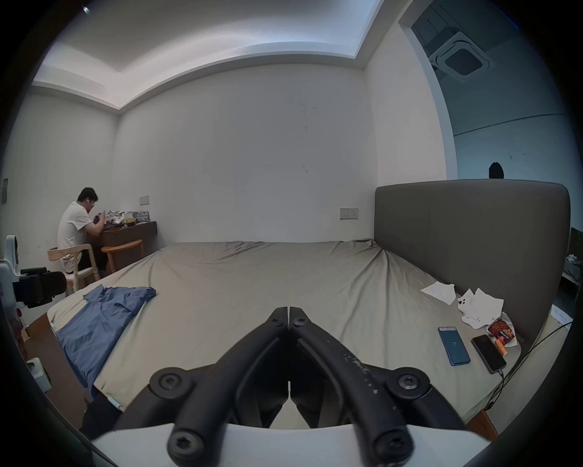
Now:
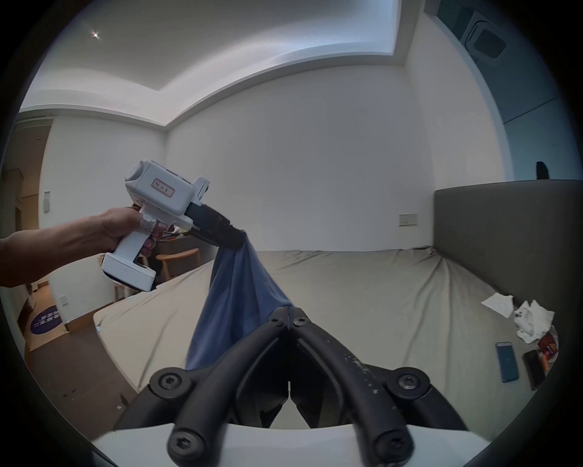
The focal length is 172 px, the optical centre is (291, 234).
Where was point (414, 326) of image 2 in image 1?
[348, 311]
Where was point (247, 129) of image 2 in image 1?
[199, 117]
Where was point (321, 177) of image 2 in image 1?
[266, 169]
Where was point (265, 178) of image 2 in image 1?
[210, 168]
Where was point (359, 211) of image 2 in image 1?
[301, 203]
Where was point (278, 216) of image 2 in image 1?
[221, 206]
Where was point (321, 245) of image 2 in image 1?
[262, 237]
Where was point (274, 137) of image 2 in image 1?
[223, 127]
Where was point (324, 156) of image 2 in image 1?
[270, 149]
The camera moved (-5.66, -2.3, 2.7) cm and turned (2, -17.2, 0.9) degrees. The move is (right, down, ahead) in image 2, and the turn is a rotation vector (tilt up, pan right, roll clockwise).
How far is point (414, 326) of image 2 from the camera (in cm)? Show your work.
Match in image 1: (348, 311)
Lens distortion: too large to triangulate
Depth ≈ 43.2 cm
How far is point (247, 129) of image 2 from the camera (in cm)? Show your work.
Match in image 1: (199, 117)
Lens distortion: too large to triangulate
Depth ≈ 154.5 cm
